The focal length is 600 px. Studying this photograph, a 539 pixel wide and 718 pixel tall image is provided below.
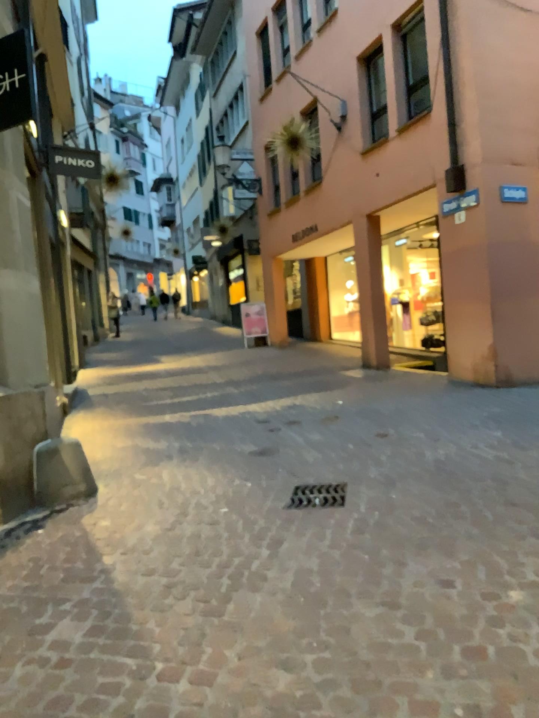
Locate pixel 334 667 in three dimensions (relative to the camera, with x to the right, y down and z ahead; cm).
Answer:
(23, 109, 207)

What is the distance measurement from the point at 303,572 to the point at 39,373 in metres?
2.55

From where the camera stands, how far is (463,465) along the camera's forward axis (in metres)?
4.23

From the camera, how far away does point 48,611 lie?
2.63m

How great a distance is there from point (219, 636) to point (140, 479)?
2232mm

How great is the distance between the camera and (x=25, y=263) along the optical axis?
171 inches

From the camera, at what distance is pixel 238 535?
3.31 meters

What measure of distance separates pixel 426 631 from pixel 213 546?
1.29 m

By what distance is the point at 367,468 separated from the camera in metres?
4.43

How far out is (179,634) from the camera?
7.81 feet

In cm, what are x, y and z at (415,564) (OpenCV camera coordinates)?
(68, 99, 279)

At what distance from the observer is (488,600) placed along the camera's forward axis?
241 cm

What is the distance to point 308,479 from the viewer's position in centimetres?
427

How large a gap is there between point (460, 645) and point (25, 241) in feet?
12.4

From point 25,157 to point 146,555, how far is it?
9.67ft

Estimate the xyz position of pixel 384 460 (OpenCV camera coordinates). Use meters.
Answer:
(0.89, 0.83, 4.60)

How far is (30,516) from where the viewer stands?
3762 millimetres
